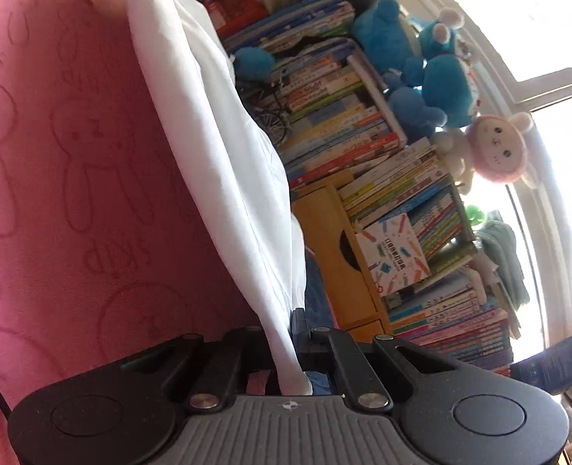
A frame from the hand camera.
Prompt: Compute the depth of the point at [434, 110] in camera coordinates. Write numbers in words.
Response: Seventeen inches

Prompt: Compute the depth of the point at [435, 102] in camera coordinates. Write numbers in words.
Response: Eighteen inches

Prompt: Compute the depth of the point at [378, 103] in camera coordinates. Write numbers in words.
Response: Eighteen inches

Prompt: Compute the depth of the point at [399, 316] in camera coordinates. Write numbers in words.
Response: Eighteen inches

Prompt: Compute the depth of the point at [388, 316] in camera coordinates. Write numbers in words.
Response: Eighteen inches

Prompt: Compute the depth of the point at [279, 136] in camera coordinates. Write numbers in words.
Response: Twenty inches

